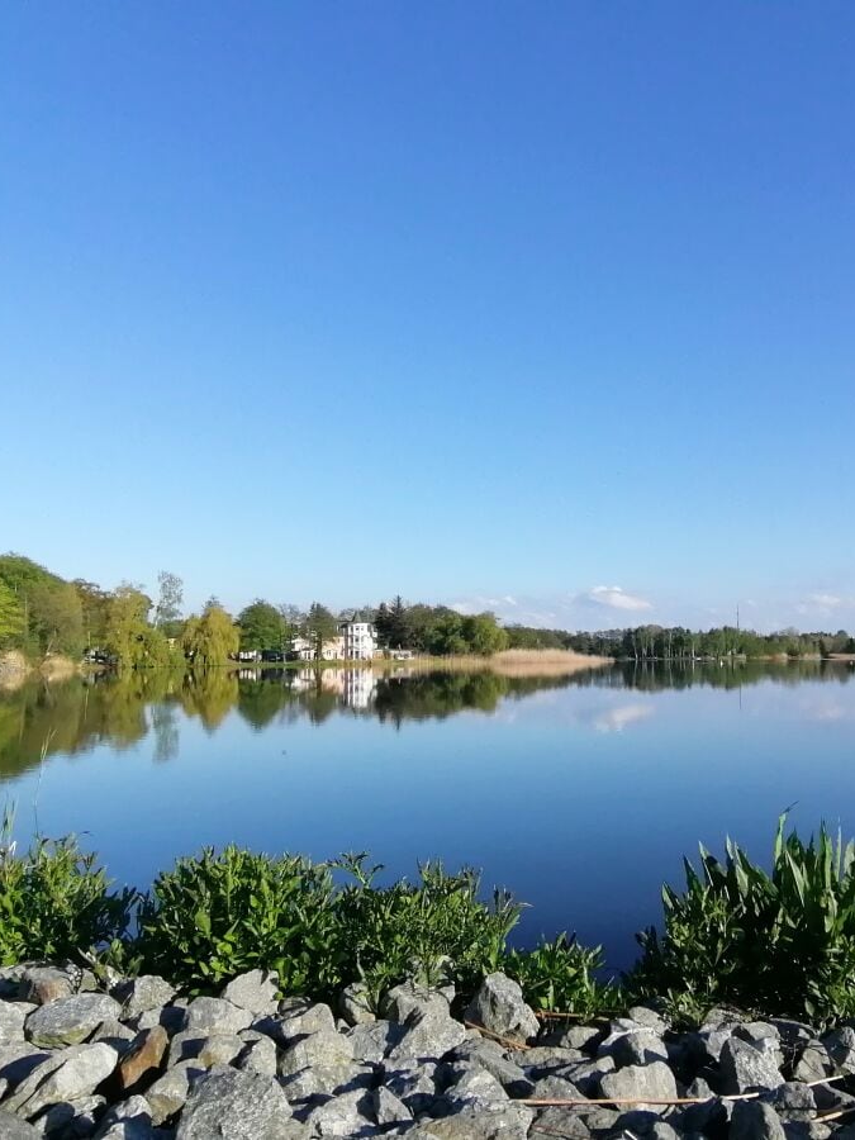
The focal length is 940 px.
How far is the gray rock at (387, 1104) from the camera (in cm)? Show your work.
Edges: (368, 1111), (410, 1111)
Real size ≈ 11.5 cm
Size in pixels = 410 - 368 = 42 px
Depth = focal length × real size / size in pixels = 940 × 11.5 / 42 = 257.4 cm
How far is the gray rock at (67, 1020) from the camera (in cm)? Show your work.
Edges: (25, 1035), (120, 1005)
Real size ≈ 33.6 cm
Size in pixels = √((120 - 25)² + (1035 - 1005)²) = 100 px
Depth = focal length × real size / size in pixels = 940 × 33.6 / 100 = 315.8 cm
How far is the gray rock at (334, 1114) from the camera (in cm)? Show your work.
Edges: (306, 1119), (368, 1119)
Real size ≈ 16.4 cm
Size in pixels = 368 - 306 = 62 px
Depth = focal length × real size / size in pixels = 940 × 16.4 / 62 = 248.6 cm
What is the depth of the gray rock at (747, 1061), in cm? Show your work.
Edges: (718, 1070), (780, 1071)
Real size ≈ 18.5 cm
Size in pixels = √((780 - 718)² + (1071 - 1070)²) = 62 px
Depth = focal length × real size / size in pixels = 940 × 18.5 / 62 = 280.5 cm
